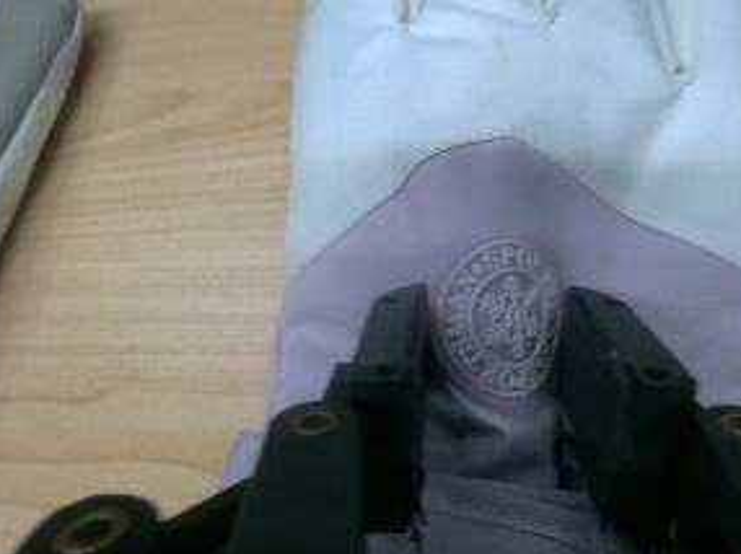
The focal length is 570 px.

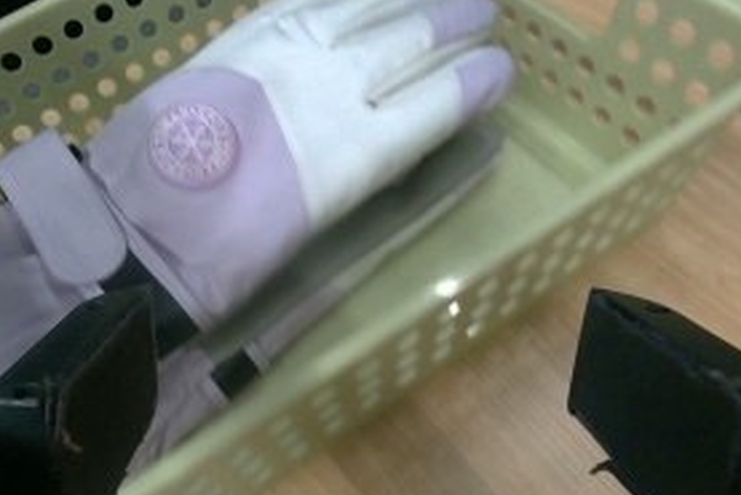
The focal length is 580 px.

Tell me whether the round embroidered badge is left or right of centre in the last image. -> Left
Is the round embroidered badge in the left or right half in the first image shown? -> Right
